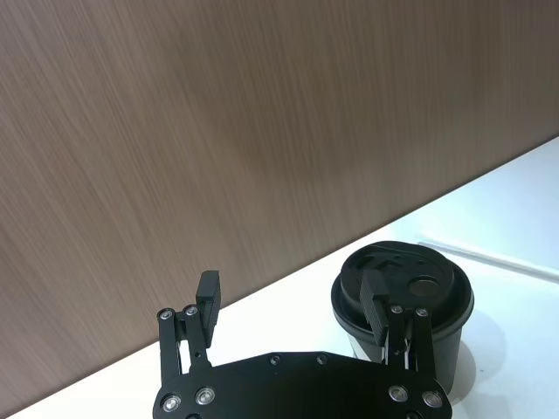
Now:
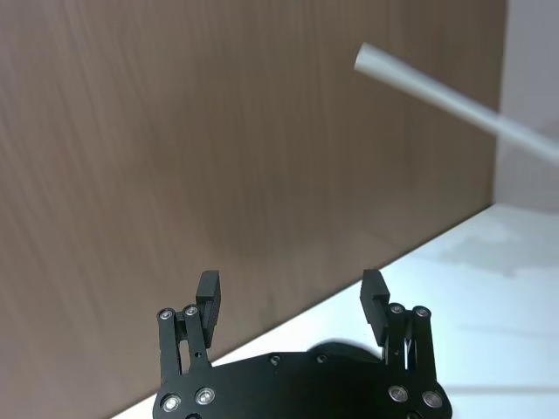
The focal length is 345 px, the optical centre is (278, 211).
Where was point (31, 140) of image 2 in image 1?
[64, 53]
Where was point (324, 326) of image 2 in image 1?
hidden
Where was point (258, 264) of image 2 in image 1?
[304, 188]
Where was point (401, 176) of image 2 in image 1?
[465, 88]
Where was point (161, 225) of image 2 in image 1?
[200, 143]
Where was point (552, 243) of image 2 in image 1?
out of view
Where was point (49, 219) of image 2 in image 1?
[92, 136]
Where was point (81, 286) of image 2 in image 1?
[130, 205]
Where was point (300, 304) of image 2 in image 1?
[353, 232]
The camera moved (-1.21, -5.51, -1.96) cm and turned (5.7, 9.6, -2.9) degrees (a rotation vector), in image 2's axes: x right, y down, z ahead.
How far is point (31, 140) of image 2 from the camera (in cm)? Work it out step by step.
Same point in image 1: (64, 53)
Lens distortion: small
Corrected for the turn = (64, 53) rotated by (-5.7, -9.6, 2.9) degrees = (-5, 63)
Shift in y = 63 - 140 = -77 px
Pixels from centre = 63 - 211 = -148 px
Depth = (focal length * move down - pixels from centre * move ahead) / shift = (345 * (-5.51) - (-148) * (-1.96)) / (-77) = (-1900.95 - 290.08) / (-77) = -2191.03 / (-77) = 28.5 cm
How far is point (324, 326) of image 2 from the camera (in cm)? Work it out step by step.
Same point in image 1: hidden, so can't triangulate
Depth by eye ~ 46.6 cm
